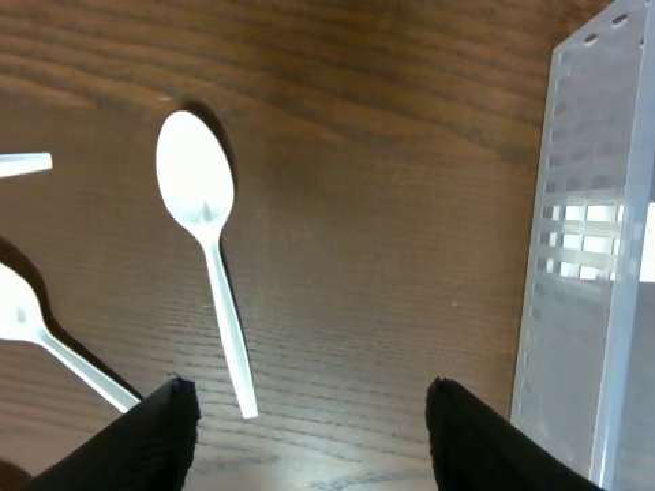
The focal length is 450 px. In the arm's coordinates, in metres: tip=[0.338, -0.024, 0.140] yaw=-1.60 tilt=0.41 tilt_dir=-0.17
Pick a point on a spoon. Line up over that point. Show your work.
Spoon: pixel (193, 172)
Where the gripper would land: (290, 293)
Error right in the picture ≈ -0.052 m
Error up in the picture ≈ 0.065 m
Picture right, in the arm's axes = (cos(yaw), sin(yaw)) = (cos(-1.60), sin(-1.60)) = (-0.029, -1.000)
Picture up, in the arm's axes = (-sin(yaw), cos(yaw)) = (1.000, -0.029)
Move = error right · picture right + error up · picture up = -0.052 · (-0.029, -1.000) + 0.065 · (1.000, -0.029) = (0.067, 0.050) m
New position = tip + move = (0.338, -0.024) + (0.067, 0.050) = (0.405, 0.026) m
Distance to move = √(0.067² + 0.050²) = 0.084 m
Lined up already (within 0.02 m)? 0.084 ≥ 0.02, so no
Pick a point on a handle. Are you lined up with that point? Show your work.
Handle: pixel (224, 302)
Where the gripper would land: (290, 293)
Error right in the picture ≈ -0.036 m
Error up in the picture ≈ -0.005 m
Picture right, in the arm's axes = (cos(yaw), sin(yaw)) = (cos(-1.60), sin(-1.60)) = (-0.029, -1.000)
Picture up, in the arm's axes = (-sin(yaw), cos(yaw)) = (1.000, -0.029)
Move = error right · picture right + error up · picture up = -0.036 · (-0.029, -1.000) + (-0.005) · (1.000, -0.029) = (-0.004, 0.036) m
New position = tip + move = (0.338, -0.024) + (-0.004, 0.036) = (0.334, 0.012) m
Distance to move = √((-0.004)² + 0.036²) = 0.036 m
Lined up (within 0.02 m)? 0.036 ≥ 0.02, so no
